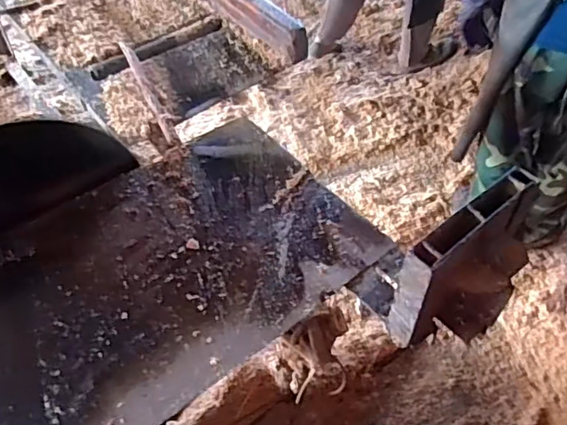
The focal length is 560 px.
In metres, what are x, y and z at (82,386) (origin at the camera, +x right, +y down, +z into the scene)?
(-0.260, 0.225, 0.724)

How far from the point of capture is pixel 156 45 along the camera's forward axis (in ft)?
3.923

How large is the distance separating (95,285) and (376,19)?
7.651 ft

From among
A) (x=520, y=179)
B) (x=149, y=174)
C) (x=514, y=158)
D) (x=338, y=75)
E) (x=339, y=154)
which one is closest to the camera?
(x=520, y=179)

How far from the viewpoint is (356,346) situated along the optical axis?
157.0 cm

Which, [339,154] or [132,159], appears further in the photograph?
[339,154]

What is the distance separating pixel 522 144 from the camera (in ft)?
4.716

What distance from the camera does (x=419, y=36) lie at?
7.474ft

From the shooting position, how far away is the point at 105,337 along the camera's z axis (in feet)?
2.515

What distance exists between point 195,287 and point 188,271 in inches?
1.23

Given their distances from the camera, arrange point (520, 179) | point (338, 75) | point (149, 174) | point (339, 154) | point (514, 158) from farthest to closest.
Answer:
point (338, 75), point (339, 154), point (514, 158), point (149, 174), point (520, 179)

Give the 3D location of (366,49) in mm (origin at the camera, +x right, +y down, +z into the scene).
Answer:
(388, -763, 2608)

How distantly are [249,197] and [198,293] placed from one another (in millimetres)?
196

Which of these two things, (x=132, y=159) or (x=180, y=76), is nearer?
(x=132, y=159)

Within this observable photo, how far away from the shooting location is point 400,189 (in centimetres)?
199.8

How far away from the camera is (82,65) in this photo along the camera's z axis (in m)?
1.157

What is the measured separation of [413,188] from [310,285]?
1.280 metres

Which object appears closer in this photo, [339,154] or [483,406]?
[483,406]

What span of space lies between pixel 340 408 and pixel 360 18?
1.973m

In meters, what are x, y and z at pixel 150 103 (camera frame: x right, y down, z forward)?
(-0.253, -0.208, 1.063)

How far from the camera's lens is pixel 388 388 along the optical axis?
5.014 feet

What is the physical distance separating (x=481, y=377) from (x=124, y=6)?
4.354 feet

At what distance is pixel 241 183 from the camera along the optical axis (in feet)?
3.114
